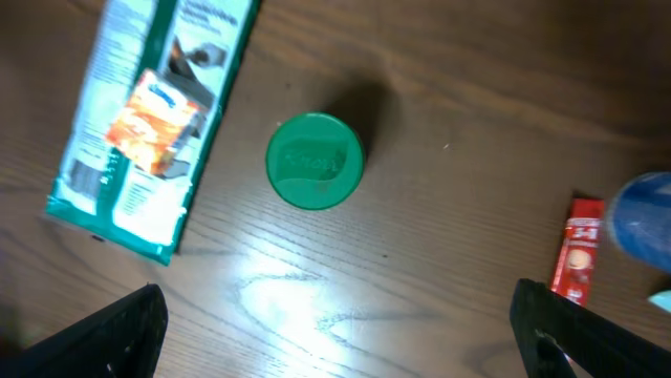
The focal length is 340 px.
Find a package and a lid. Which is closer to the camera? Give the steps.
Package: pixel (169, 41), depth ≈ 29.8 cm
Lid: pixel (316, 150), depth ≈ 22.3 cm
Comparison: 22.3 < 29.8
Closer to the camera: lid
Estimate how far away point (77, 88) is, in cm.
32.9
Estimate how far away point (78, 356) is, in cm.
6.4
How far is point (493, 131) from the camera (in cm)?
28.6
